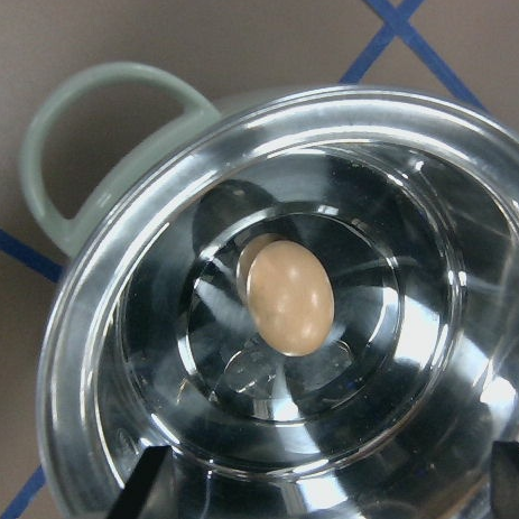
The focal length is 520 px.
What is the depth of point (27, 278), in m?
0.289
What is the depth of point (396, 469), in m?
0.294
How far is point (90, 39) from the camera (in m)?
0.268
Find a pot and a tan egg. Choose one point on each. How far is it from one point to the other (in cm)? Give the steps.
Pot: at (447, 235), depth ≈ 28.2 cm
Tan egg: at (290, 299), depth ≈ 24.1 cm
Gap in the image plane ≈ 9.1 cm
Depth gap = 28.2 − 24.1 = 4.1 cm
Distance = √(gap in the image plane² + depth gap²) = √(9.1² + 4.1²) = 10.0 cm
